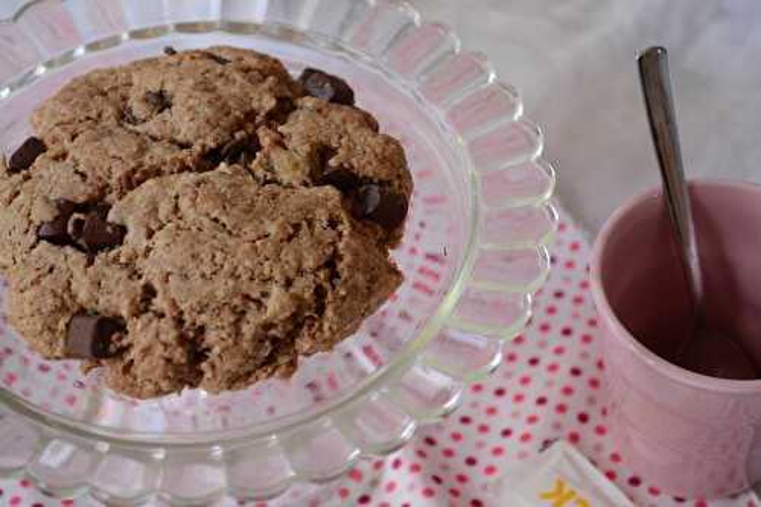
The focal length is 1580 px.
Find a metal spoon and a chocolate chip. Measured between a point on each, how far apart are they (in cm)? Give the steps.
Metal spoon: pixel (684, 230), depth: about 49.2 cm
Chocolate chip: pixel (92, 337), depth: about 43.4 cm
Offset in the image plane: about 17.6 cm
Depth offset = 49.2 - 43.4 = 5.8 cm
Total distance = sqrt(offset in the image plane^2 + depth offset^2) = sqrt(17.6^2 + 5.8^2) = 18.5 cm
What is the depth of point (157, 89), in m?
0.489
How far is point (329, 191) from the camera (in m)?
0.459
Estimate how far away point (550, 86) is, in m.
0.630
